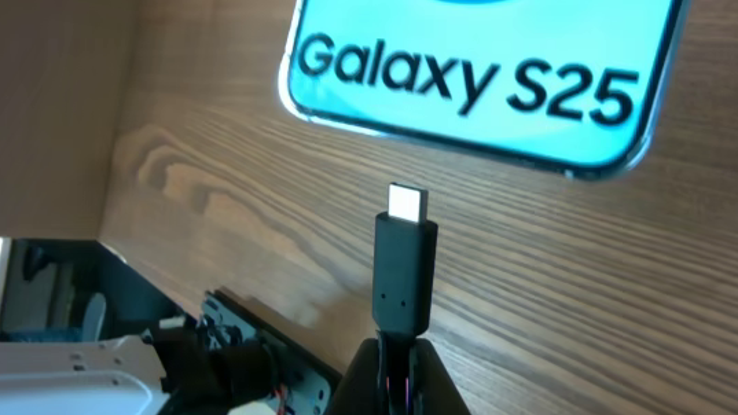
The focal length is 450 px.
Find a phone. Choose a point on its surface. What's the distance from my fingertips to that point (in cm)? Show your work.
Where the fingertips would meet: pixel (397, 360), depth ≈ 9.5 cm
Phone: pixel (489, 52), depth ≈ 7.7 cm
Forward = object depth - fingertip depth = 7.7 - 9.5 = -1.8 cm
Right of the fingertips ≈ 1.6 cm
Down from the fingertips ≈ -6.0 cm
Distance = √(forward² + right² + down²) = √((-1.8)² + 1.6² + (-6.0)²) = 6.5 cm
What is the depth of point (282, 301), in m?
0.51
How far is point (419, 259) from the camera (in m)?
0.09
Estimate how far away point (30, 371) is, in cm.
29.5
